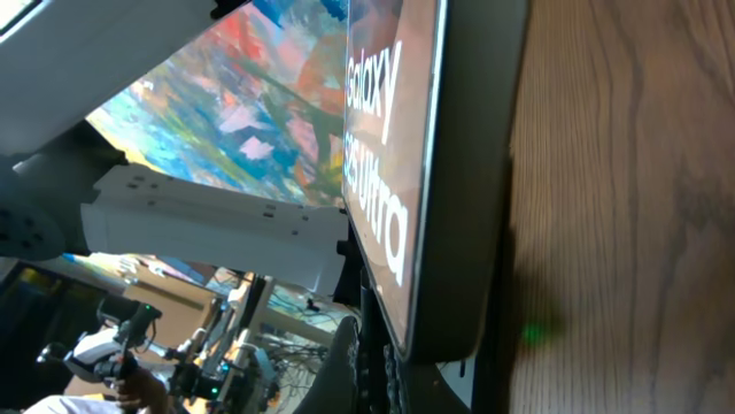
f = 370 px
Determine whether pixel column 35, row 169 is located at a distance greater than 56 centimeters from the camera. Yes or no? no
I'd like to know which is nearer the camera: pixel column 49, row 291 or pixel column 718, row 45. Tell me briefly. Going with pixel column 718, row 45.
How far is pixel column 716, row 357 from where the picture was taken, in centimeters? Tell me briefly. Somewhere near 21 centimeters.
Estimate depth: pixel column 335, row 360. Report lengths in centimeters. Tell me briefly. 7 centimeters, roughly.
